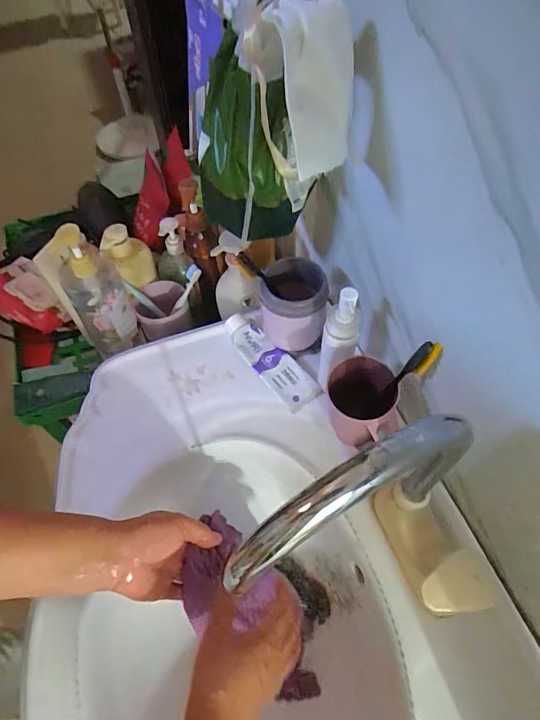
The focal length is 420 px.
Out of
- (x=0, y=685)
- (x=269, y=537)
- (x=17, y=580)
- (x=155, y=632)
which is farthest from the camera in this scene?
(x=0, y=685)

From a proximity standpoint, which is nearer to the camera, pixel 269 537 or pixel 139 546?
pixel 269 537

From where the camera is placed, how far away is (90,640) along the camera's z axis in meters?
0.434

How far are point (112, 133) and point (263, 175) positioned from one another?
7.366 ft

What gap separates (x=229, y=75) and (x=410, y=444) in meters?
0.373

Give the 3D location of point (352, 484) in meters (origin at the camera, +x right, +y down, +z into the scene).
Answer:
(0.043, 0.066, 0.224)

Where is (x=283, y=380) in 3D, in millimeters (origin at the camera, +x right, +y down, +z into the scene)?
(19, 29, 592)

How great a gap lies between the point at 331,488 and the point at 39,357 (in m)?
0.655

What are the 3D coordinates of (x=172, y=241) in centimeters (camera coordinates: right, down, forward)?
(-16.5, -20.2, 72.1)

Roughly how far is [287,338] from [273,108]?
262 millimetres

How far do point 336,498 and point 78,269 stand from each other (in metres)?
0.504

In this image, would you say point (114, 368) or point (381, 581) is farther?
point (114, 368)

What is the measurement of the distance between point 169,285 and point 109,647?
0.514 meters

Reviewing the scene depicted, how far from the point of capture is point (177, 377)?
59.7cm

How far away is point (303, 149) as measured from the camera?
0.334m

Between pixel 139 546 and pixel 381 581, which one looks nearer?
pixel 139 546

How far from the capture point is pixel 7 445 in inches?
54.78

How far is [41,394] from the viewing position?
672mm

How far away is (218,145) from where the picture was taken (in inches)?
17.76

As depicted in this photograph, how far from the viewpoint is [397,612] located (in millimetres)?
438

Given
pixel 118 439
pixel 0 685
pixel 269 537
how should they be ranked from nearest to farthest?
pixel 269 537, pixel 118 439, pixel 0 685

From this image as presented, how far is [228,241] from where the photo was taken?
1.933ft

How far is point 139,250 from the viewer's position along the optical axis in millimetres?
699
